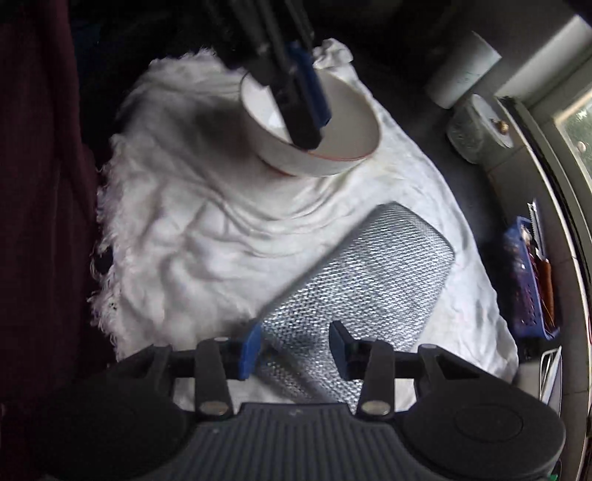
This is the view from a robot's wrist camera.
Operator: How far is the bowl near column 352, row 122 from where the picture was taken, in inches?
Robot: Roughly 8.5 in.
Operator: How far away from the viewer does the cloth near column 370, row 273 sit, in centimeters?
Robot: Roughly 20.7 cm.
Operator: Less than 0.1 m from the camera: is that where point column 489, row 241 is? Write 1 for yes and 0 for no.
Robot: 0
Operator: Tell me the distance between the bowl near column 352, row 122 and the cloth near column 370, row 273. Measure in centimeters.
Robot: Roughly 13.0 cm.
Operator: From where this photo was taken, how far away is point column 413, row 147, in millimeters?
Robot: Roughly 308 mm.
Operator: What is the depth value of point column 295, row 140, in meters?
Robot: Roughly 0.147 m.
